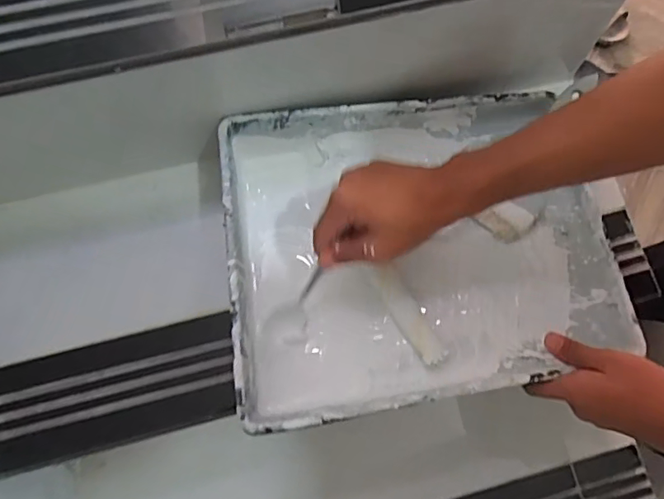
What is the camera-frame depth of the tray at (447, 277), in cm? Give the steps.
Edges: (232, 304), (616, 245)
Real span across the line of sight ≈ 37.3 cm
Apparent span = √((616 - 232)² + (304 - 245)²) = 389 px
Focal length ≈ 530 px
Depth = focal length · real span / apparent span = 530 · 37.3 / 389 = 50.8 cm
